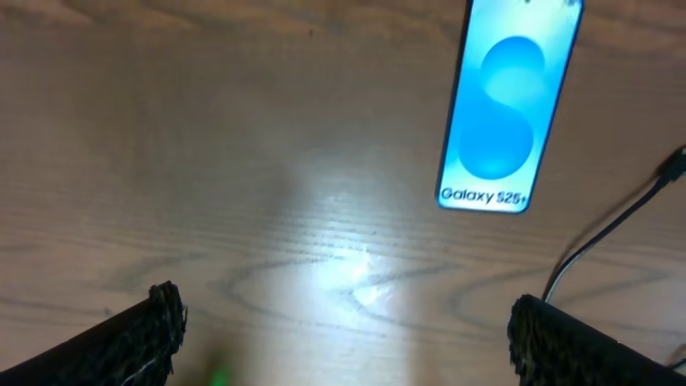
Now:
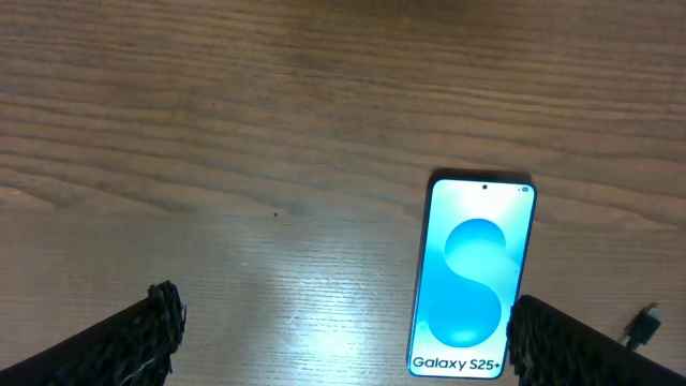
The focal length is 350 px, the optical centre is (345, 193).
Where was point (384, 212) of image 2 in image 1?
[420, 32]
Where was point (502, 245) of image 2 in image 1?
[540, 67]
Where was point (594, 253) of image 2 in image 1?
[635, 85]
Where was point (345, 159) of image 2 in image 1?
out of view
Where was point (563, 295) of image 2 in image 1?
[596, 131]
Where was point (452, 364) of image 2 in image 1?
[480, 196]
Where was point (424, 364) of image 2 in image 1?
[453, 195]
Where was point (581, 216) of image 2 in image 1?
[627, 41]
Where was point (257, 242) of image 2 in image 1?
[293, 64]
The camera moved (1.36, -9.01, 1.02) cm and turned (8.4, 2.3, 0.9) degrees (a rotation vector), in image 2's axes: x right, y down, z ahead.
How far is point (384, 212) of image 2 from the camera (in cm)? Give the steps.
Same point in image 1: (420, 32)
Lens distortion: small
With the camera's turn undone = (420, 32) rotated by (-8.4, -2.3, -0.9) degrees = (400, 91)
Disparity in y = 91 - 212 = -121 px
Pixels from centre = 91 - 193 = -102 px
Depth = (focal length · move down - pixels from centre · move ahead) / disparity = (350 · (-9.01) - (-102) · 1.02) / (-121) = (-3153.5 - (-104.04)) / (-121) = -3049.46 / (-121) = 25.2 cm
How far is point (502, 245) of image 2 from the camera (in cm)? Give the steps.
Same point in image 1: (540, 67)
Lens distortion: small
With the camera's turn undone = (540, 67) rotated by (-8.4, -2.3, -0.9) degrees = (513, 122)
Disparity in y = 122 - 245 = -123 px
Pixels from centre = 122 - 193 = -71 px
Depth = (focal length · move down - pixels from centre · move ahead) / disparity = (350 · (-9.01) - (-71) · 1.02) / (-123) = (-3153.5 - (-72.42)) / (-123) = -3081.08 / (-123) = 25.0 cm
